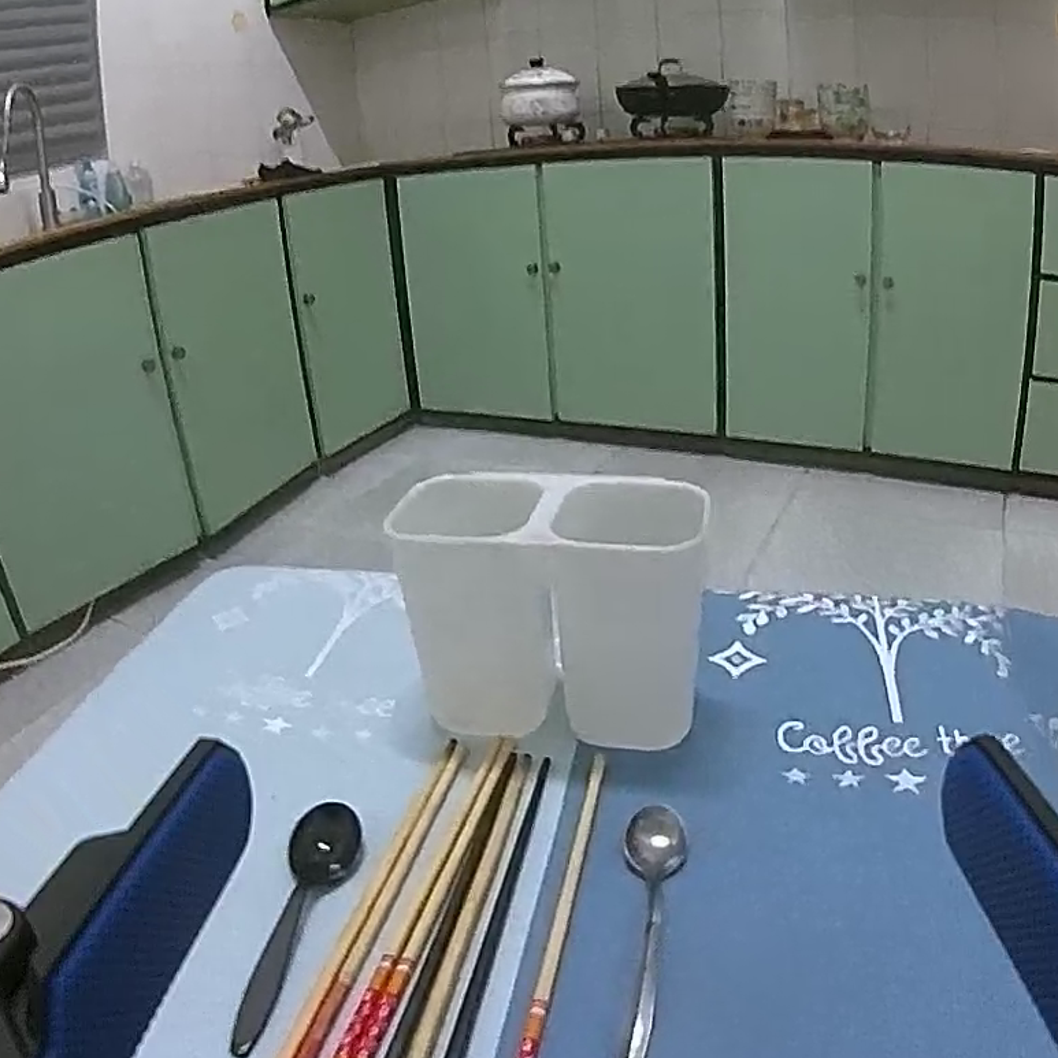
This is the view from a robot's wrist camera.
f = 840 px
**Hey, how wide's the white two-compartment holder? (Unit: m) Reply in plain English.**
Edge to edge, the white two-compartment holder spans 0.141 meters.

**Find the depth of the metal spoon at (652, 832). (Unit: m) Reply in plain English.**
The estimated depth of the metal spoon at (652, 832) from the camera is 0.356 meters.

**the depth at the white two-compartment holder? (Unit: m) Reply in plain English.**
Measured from the camera, the white two-compartment holder is 0.385 meters away.

